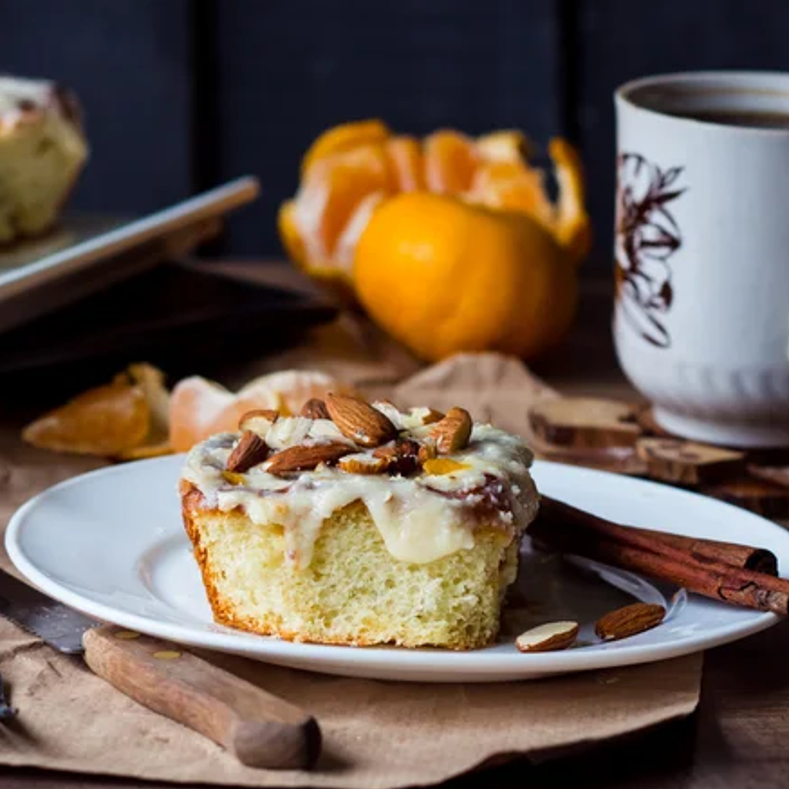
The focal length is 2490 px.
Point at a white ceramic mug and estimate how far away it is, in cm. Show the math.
Position in the image: (759, 250)
Edge pixels: (744, 445), (773, 76)
Size in pixels = √((773 - 744)² + (445 - 76)²) = 370 px
Actual size ≈ 9.5 cm
Depth = focal length × actual size / size in pixels = 2490 × 9.5 / 370 = 63.9 cm
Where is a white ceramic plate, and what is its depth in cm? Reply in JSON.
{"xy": [165, 593], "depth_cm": 55.1}
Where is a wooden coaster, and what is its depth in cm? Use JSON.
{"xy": [735, 470], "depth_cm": 64.9}
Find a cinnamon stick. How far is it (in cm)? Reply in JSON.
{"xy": [670, 560], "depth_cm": 54.8}
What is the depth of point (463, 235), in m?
0.734
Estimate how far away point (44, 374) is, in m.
0.696
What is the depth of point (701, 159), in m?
0.637
